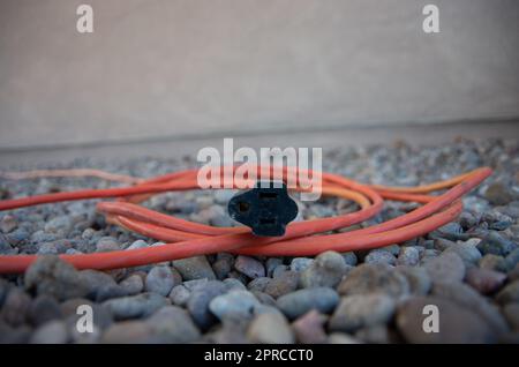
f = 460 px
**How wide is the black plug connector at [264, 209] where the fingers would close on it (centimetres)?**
3.6 centimetres

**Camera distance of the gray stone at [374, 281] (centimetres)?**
21.0 centimetres

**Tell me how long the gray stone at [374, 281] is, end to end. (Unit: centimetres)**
3.0 centimetres

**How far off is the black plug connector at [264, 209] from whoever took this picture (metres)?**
0.237 metres

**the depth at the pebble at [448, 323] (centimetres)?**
18.0 centimetres

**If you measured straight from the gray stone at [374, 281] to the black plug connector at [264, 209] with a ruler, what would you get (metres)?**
0.065 metres

